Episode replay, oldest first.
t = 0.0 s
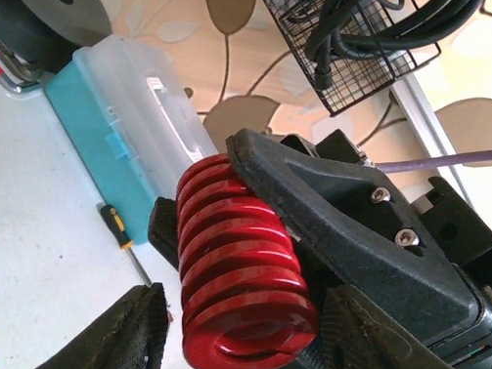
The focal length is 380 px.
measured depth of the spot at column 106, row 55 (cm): 47.0
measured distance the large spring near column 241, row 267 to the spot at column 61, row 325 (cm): 35.7
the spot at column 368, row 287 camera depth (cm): 10.5
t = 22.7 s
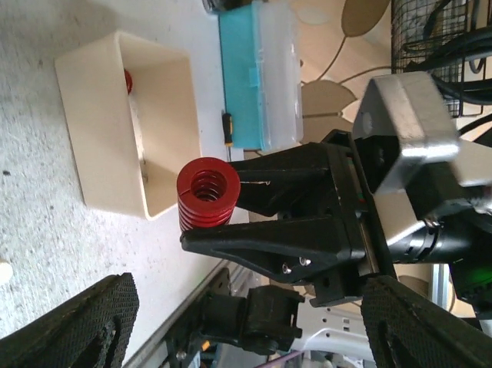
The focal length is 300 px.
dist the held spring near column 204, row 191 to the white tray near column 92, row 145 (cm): 15.3
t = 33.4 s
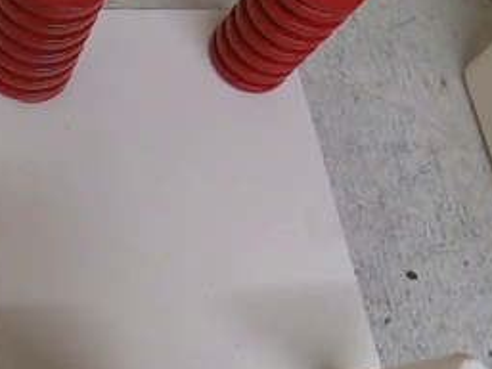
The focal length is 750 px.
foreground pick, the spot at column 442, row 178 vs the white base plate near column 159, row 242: white base plate near column 159, row 242
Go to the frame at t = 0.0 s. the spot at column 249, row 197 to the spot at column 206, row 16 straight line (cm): 53.7
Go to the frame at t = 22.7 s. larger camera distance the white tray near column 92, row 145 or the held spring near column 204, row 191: white tray
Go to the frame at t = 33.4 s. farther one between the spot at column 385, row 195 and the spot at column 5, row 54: spot at column 385, row 195
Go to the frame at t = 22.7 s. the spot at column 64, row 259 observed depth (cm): 24.8
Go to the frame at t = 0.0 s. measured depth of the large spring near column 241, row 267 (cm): 8.5
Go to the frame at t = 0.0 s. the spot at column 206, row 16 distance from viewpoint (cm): 56.7
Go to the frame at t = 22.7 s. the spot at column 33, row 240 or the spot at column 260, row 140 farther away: spot at column 260, row 140
